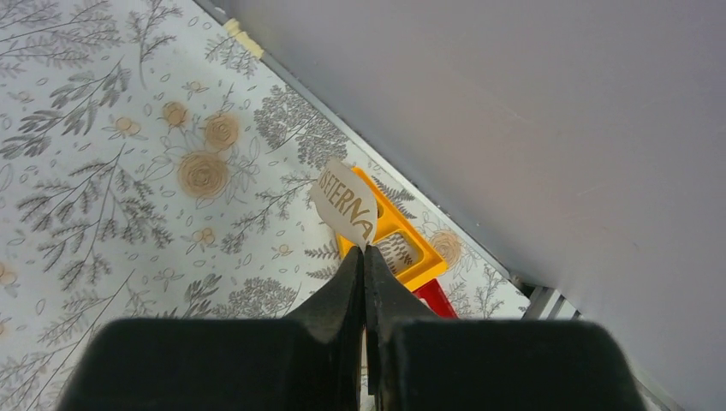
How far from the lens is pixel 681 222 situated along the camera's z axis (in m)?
0.217

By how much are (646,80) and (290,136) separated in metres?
0.261

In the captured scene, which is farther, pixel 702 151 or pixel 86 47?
pixel 86 47

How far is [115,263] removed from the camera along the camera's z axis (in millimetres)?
288

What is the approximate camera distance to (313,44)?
29.9cm

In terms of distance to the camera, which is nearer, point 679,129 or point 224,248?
point 679,129

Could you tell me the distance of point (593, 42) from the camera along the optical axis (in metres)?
0.161

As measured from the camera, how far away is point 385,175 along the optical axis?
36.5 centimetres

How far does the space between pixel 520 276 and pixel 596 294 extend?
89 millimetres

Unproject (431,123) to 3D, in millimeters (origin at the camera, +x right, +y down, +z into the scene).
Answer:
(51, -67, 289)

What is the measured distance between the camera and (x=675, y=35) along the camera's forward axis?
14.1 centimetres

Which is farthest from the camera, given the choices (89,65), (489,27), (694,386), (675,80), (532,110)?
(694,386)

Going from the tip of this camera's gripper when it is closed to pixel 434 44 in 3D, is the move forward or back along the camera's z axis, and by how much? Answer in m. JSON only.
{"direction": "forward", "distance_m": 0.070}

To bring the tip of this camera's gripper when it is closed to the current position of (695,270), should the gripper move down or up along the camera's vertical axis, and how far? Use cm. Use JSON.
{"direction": "down", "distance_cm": 2.2}

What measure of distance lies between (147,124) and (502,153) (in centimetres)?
28.2

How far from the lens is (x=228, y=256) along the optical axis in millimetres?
315

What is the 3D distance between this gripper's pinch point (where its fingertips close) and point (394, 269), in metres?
0.212

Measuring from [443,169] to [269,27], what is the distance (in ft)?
0.643

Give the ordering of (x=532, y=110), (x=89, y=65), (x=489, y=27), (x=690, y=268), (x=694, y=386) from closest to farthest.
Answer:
(x=489, y=27) < (x=532, y=110) < (x=690, y=268) < (x=89, y=65) < (x=694, y=386)

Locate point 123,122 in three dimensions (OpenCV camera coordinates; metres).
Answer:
(-0.196, -0.071, 0.296)

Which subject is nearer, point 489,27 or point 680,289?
point 489,27

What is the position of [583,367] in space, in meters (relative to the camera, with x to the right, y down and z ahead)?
(0.018, 0.013, 0.031)

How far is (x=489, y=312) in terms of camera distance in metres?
0.391

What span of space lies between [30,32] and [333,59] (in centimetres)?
23.1

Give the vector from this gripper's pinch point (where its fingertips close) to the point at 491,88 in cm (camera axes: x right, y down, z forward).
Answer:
(7.6, -9.1, 7.2)

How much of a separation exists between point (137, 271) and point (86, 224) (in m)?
0.052

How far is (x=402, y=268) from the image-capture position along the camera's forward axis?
0.354 m
